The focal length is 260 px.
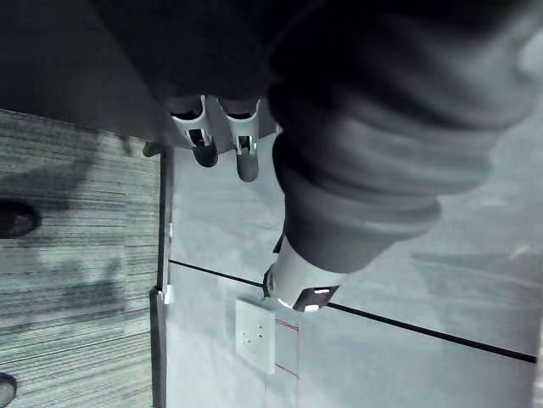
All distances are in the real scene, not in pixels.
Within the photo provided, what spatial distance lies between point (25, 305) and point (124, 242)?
0.618ft

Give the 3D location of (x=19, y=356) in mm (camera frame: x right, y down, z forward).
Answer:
(-465, 257, 454)

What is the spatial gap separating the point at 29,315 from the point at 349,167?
0.66 meters

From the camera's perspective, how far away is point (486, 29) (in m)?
0.04

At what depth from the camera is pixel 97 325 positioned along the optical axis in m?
0.54

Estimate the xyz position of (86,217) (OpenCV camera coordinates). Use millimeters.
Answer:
(-392, 9, 526)

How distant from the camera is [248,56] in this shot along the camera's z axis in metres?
0.06

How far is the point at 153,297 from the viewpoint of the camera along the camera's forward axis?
2.007ft

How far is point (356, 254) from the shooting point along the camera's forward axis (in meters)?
0.07

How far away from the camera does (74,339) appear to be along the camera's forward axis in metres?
0.51

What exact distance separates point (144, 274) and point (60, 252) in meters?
0.17

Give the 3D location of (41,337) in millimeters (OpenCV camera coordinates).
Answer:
(-441, 231, 477)

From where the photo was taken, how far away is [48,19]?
0.565 feet

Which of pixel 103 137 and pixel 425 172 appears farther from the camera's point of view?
pixel 103 137

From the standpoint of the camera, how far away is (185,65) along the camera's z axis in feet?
0.21

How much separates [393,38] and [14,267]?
2.125 ft

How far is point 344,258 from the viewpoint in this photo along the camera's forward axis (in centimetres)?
7.5

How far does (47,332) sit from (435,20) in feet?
2.26

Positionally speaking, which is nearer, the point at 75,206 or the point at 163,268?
the point at 75,206

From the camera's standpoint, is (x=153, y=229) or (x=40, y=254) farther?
(x=153, y=229)

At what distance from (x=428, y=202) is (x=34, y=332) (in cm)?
67.0
